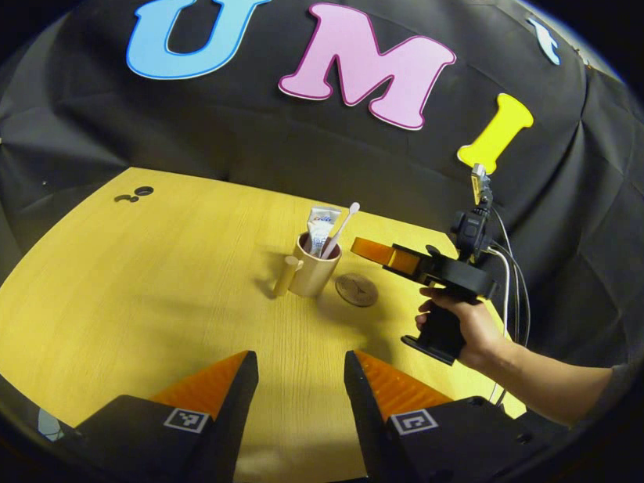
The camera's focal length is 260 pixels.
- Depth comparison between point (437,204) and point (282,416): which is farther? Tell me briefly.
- Probably point (437,204).
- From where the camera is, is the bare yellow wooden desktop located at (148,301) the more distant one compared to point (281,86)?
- No
